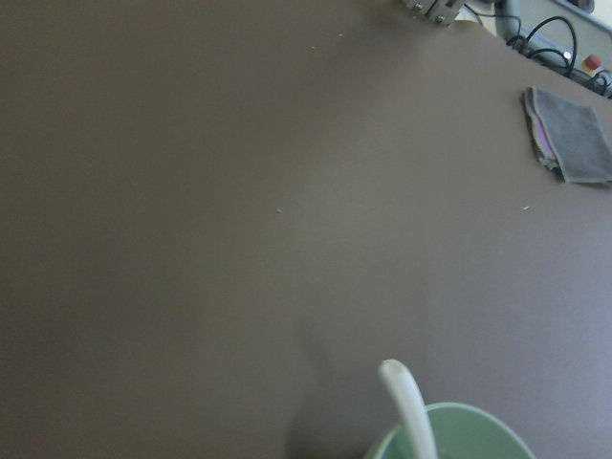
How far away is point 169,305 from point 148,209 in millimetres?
65

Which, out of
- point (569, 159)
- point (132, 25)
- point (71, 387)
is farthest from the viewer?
point (569, 159)

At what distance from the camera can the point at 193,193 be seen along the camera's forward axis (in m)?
0.309

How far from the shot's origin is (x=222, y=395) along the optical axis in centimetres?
26.2

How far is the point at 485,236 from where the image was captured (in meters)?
0.450

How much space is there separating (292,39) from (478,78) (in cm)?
28.5

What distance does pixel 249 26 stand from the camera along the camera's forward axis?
410mm

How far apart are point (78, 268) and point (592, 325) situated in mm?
497

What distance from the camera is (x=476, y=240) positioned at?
1.448ft

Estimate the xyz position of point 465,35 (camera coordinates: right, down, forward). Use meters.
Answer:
(0.220, -0.273, 0.617)

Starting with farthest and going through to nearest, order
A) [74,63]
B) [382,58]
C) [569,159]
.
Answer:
[569,159]
[382,58]
[74,63]

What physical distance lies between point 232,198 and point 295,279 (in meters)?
0.074

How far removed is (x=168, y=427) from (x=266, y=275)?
0.112 meters

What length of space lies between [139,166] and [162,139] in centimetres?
3.0

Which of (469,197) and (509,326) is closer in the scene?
(509,326)

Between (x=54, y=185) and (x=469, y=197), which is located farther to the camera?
(x=469, y=197)

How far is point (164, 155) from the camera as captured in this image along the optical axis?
310 millimetres

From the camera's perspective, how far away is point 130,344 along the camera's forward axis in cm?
24.9

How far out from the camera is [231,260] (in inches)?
11.88

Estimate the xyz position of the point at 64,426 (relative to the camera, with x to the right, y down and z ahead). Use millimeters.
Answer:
(-119, 96, 219)

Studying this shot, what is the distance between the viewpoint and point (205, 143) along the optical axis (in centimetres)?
33.1

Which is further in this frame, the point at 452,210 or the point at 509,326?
the point at 452,210

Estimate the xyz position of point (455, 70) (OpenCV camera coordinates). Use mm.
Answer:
(190, -206, 566)
